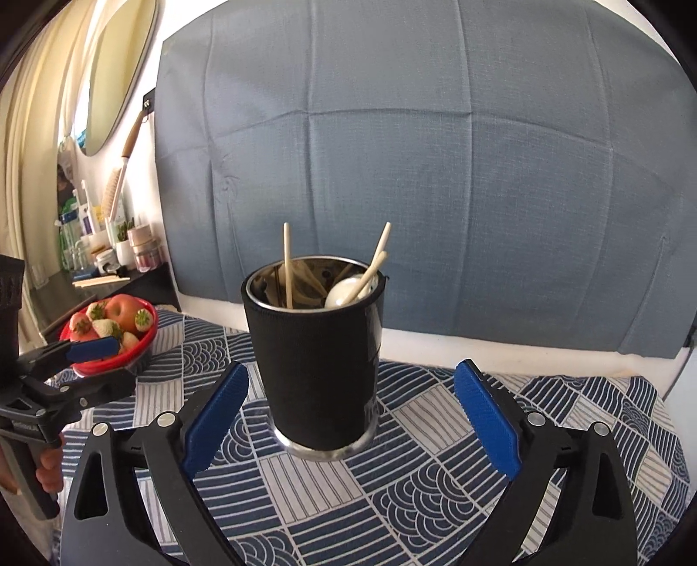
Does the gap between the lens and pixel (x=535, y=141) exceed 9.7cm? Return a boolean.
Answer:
True
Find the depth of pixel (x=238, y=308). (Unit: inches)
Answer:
About 18.9in
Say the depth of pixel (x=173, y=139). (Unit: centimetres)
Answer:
About 37.6cm
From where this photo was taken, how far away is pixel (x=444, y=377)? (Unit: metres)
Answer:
About 0.308m
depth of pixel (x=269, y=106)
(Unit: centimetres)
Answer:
About 30.4cm
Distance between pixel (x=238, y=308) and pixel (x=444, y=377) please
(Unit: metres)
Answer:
About 0.379m
